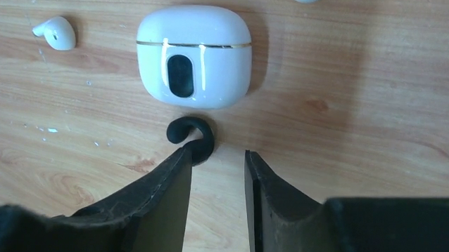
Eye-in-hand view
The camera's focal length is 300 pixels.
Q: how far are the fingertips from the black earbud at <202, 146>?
Roughly 1.3 centimeters.
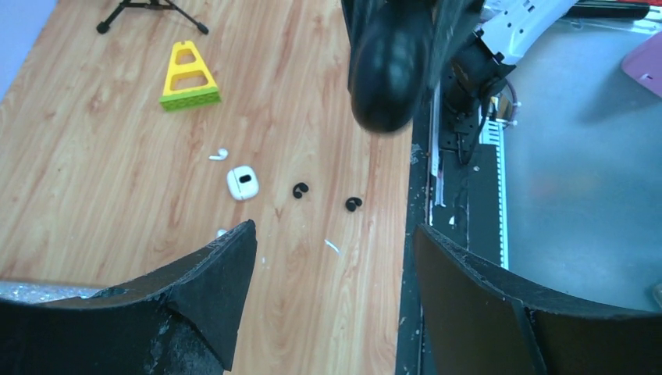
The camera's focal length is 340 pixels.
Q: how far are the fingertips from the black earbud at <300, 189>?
Roughly 40.1 centimeters.
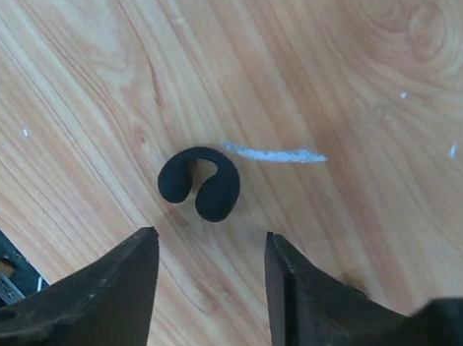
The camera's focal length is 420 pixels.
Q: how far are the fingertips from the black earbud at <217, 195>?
Roughly 1.8 centimeters.
